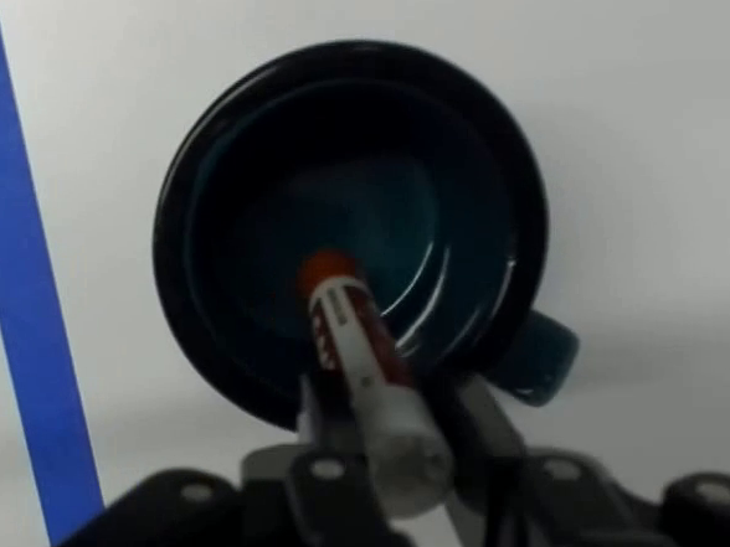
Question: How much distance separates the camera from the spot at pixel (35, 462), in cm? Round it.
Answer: The distance from the camera to the spot at pixel (35, 462) is 33 centimeters.

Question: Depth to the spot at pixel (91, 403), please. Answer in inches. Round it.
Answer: The spot at pixel (91, 403) is at a depth of 13 inches.

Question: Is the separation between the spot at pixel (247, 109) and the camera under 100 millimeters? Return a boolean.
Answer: False

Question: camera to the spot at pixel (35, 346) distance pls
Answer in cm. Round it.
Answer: The camera sees the spot at pixel (35, 346) at a depth of 32 centimeters.

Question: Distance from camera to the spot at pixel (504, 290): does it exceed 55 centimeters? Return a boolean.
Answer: False

